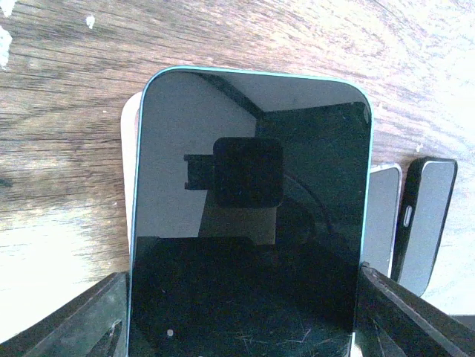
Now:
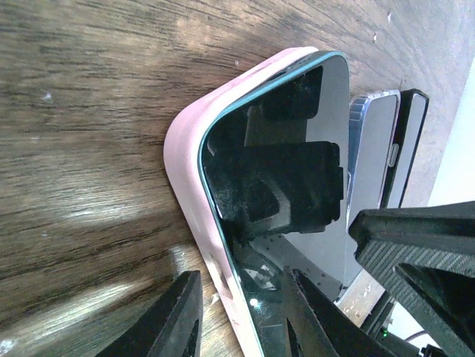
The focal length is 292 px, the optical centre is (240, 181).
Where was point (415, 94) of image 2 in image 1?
[427, 162]
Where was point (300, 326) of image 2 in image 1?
on the gripper
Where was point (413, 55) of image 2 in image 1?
[427, 126]
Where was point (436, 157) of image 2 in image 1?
out of view
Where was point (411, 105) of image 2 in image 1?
[423, 173]
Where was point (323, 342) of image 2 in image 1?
on the gripper
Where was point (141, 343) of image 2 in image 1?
on the gripper
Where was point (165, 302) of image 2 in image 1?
on the gripper
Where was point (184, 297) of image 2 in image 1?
on the gripper
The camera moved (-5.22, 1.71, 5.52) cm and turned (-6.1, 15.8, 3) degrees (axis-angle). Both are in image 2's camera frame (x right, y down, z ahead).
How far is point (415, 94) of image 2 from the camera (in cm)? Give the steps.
In image 1: (427, 162)
Lens distortion: small
With the camera's turn undone = (427, 162) rotated by (6.1, -15.8, -3) degrees = (328, 128)
Parallax in x = 328 - 415 = -87 px
Pixels from centre = 328 - 240 = 88 px
Depth = (focal length * move right - pixels from centre * move ahead) / parallax = (292 * (-5.22) - 88 * 5.52) / (-87) = (-1524.24 - 485.76) / (-87) = -2010 / (-87) = 23.1 cm
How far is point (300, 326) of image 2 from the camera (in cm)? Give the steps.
In image 1: it moves with the camera, so can't triangulate
Estimated depth ≈ 7.0 cm
